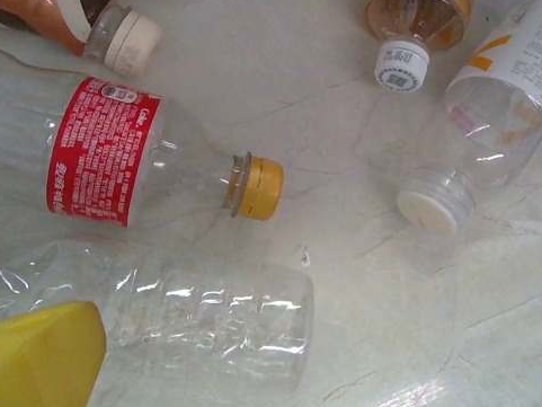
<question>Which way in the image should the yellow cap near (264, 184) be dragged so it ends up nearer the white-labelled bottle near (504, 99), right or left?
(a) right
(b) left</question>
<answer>a</answer>
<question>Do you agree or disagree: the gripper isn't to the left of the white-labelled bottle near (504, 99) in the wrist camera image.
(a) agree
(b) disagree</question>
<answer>b</answer>
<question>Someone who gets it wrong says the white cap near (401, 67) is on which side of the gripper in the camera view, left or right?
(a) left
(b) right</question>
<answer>a</answer>
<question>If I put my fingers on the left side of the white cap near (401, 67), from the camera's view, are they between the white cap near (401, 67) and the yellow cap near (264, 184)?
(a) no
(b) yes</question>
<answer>b</answer>
